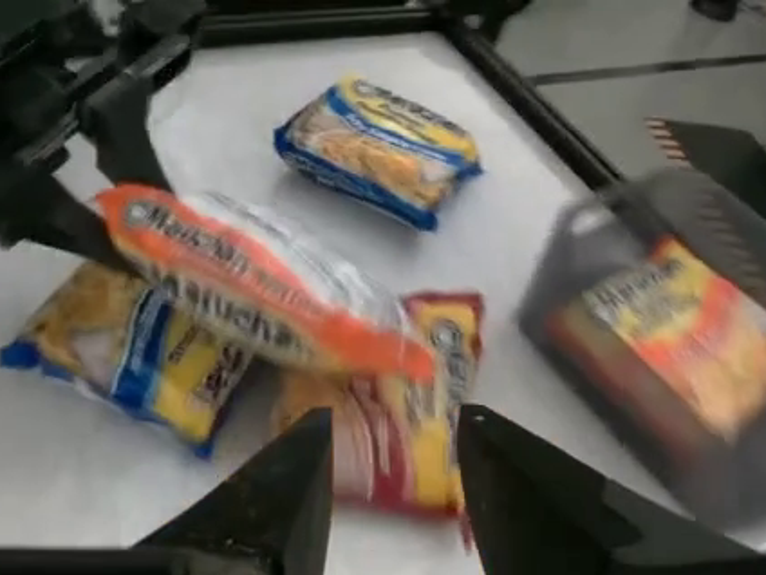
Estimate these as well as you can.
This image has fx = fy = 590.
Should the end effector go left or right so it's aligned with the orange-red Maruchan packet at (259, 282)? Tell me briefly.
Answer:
Left for the orange-red Maruchan packet at (259, 282).
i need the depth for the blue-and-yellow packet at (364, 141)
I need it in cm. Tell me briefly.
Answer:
The blue-and-yellow packet at (364, 141) sits about 40.3 cm away.
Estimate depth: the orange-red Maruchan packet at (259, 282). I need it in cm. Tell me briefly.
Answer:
Somewhere near 20.4 cm.
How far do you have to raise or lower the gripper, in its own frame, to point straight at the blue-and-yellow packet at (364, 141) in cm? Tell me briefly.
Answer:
Shift 3.5 cm up to line up.
